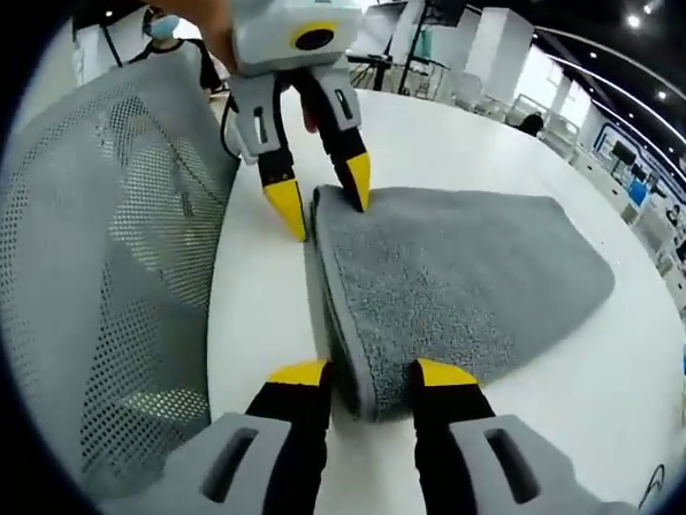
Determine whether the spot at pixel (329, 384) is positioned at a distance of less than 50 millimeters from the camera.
no
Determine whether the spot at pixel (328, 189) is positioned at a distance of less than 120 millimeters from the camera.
no
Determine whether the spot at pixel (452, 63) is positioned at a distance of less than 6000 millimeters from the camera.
yes
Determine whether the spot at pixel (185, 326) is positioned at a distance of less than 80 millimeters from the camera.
no
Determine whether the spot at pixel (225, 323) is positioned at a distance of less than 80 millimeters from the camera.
no
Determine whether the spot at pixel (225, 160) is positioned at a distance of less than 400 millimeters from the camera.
yes
